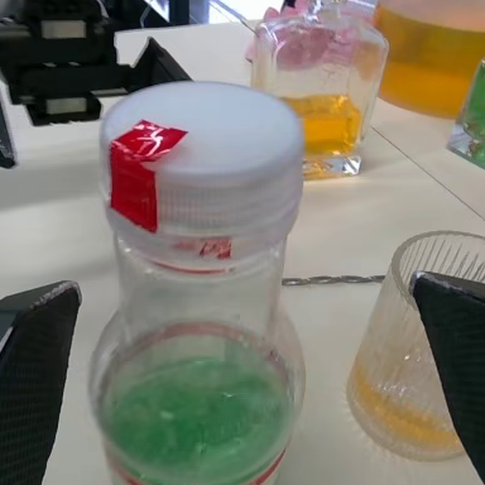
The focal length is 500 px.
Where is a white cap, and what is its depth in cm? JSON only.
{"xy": [229, 183], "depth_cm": 8.2}
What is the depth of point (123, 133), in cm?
8.8
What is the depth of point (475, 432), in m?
0.081
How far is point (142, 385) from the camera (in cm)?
13.0
